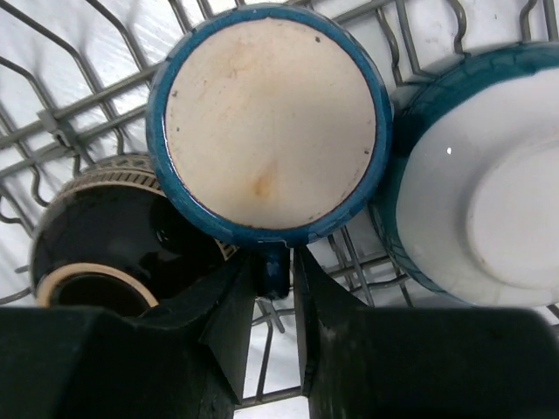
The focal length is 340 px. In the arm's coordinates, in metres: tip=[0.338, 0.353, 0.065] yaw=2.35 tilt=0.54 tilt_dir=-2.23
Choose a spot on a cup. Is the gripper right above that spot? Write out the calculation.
Cup: pixel (465, 204)
Spot straight below the gripper: (274, 250)
Error right in the picture ≈ 0.067 m
Error up in the picture ≈ 0.029 m
Picture right, in the arm's axes = (cos(yaw), sin(yaw)) = (cos(2.35), sin(2.35)) = (-0.703, 0.711)
Picture up, in the arm's axes = (-sin(yaw), cos(yaw)) = (-0.711, -0.703)
Move = error right · picture right + error up · picture up = 0.067 · (-0.703, 0.711) + 0.029 · (-0.711, -0.703) = (-0.068, 0.027) m
Goal = tip + move = (0.338, 0.353) + (-0.068, 0.027) = (0.270, 0.380) m
Length of the move = √((-0.068)² + 0.027²) = 0.073 m
Lined up (within 0.02 m)? 0.073 ≥ 0.02, so no
